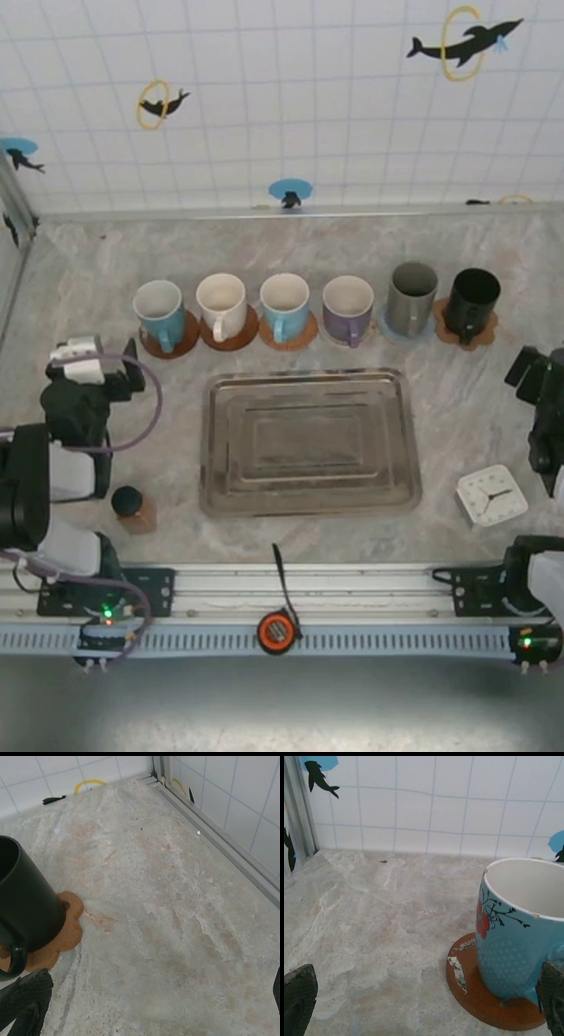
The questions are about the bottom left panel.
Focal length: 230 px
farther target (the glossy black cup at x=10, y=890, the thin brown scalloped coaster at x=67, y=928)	the thin brown scalloped coaster
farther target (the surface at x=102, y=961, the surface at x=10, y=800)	the surface at x=10, y=800
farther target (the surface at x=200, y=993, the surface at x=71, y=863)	the surface at x=71, y=863
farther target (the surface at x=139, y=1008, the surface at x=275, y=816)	the surface at x=275, y=816
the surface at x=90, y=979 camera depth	235 mm
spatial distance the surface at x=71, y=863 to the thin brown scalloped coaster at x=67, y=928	115 mm
